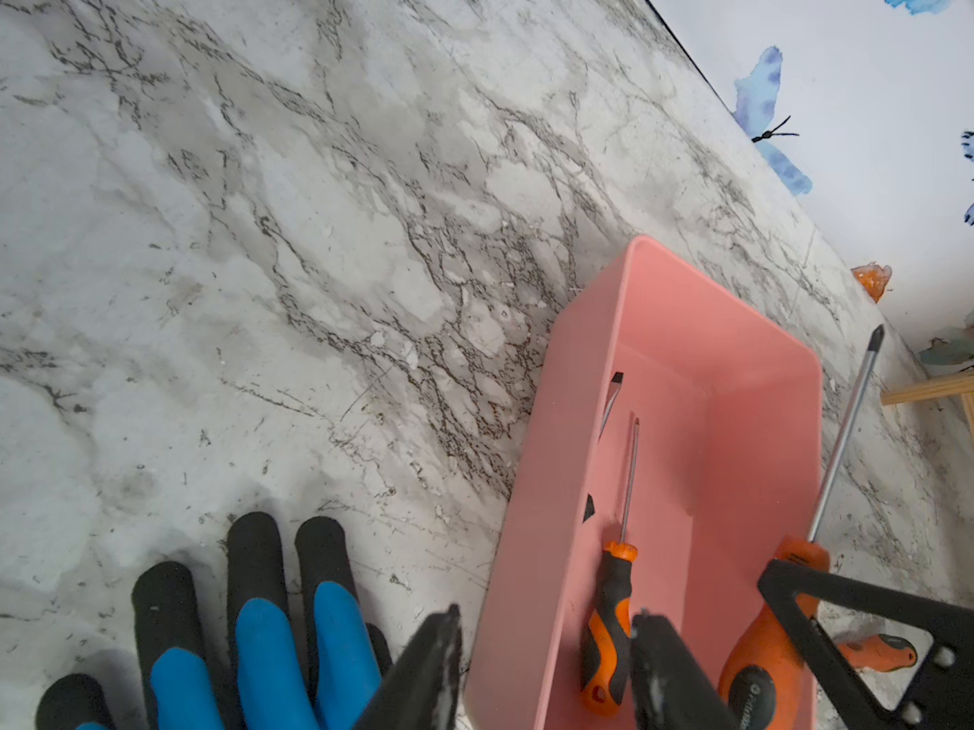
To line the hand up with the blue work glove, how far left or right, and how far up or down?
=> 8.6 centimetres to the left and 8.5 centimetres down
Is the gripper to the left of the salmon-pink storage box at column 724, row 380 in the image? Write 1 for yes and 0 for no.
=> 1
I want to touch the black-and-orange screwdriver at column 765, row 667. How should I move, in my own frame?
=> 8.6 centimetres to the right, 8.9 centimetres down and 5.0 centimetres forward
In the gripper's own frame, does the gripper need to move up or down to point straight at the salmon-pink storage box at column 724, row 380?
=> down
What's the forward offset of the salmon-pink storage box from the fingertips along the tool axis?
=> 22.4 centimetres
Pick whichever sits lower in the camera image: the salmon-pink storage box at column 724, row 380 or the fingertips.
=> the fingertips
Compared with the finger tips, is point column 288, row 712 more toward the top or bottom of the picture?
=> bottom
